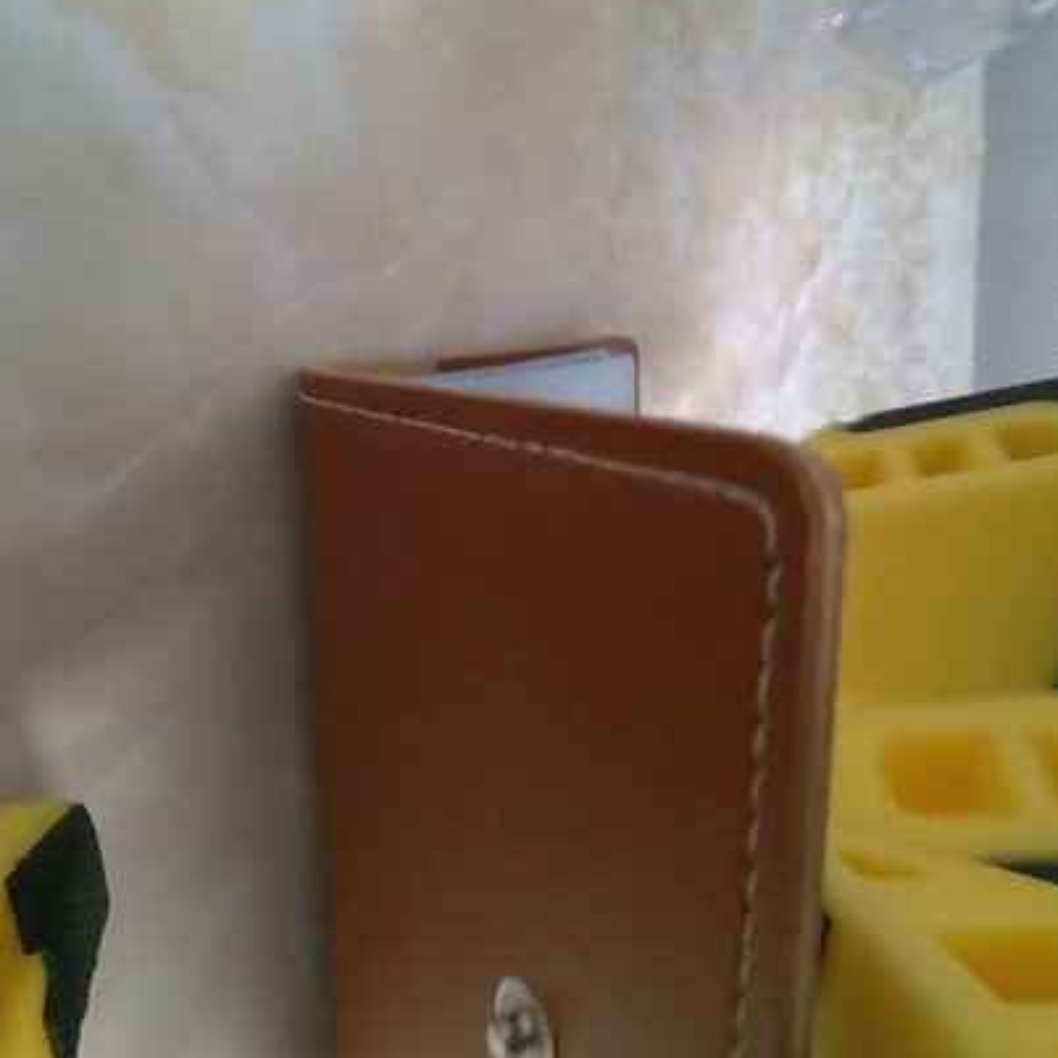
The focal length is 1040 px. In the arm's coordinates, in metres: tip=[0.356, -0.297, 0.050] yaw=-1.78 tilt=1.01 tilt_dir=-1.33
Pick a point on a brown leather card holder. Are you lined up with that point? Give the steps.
Brown leather card holder: at (575, 604)
Where the gripper would land if lowered vertically: (412, 857)
Offset right in the picture ~ 0.001 m
Offset up in the picture ~ 0.026 m
Picture right, in the arm's axes = (cos(yaw), sin(yaw)) = (cos(-1.78), sin(-1.78)) = (-0.208, -0.978)
Picture up, in the arm's axes = (-sin(yaw), cos(yaw)) = (0.978, -0.208)
Move = offset right * picture right + offset up * picture up = 0.001 * (-0.208, -0.978) + 0.026 * (0.978, -0.208) = (0.025, -0.006) m
Target = tip + move = (0.356, -0.297) + (0.025, -0.006) = (0.381, -0.303) m
Length of the move = sqrt(0.025**2 + (-0.006)**2) = 0.026 m
Lined up (within 0.02 m)? 0.026 >= 0.02, so no
